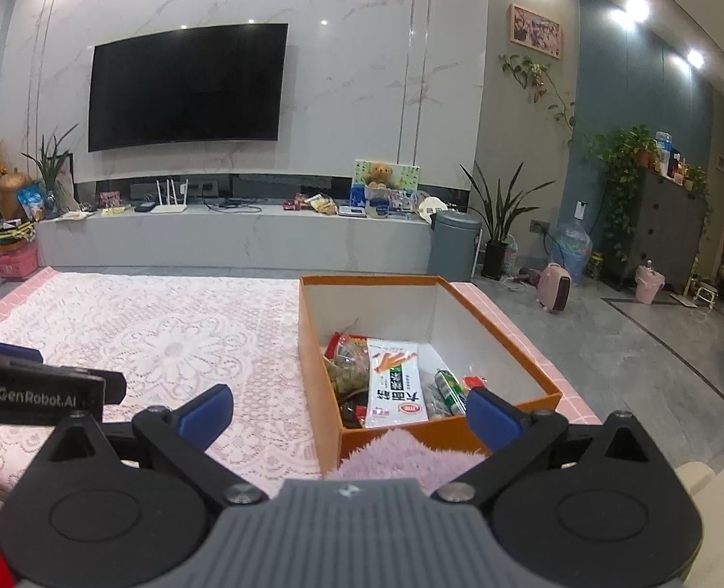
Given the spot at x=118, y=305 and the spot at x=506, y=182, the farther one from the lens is the spot at x=506, y=182.
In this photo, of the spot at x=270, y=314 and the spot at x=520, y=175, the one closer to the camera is the spot at x=270, y=314.
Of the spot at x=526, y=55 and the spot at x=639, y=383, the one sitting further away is the spot at x=526, y=55.
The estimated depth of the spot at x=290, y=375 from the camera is 473 millimeters.
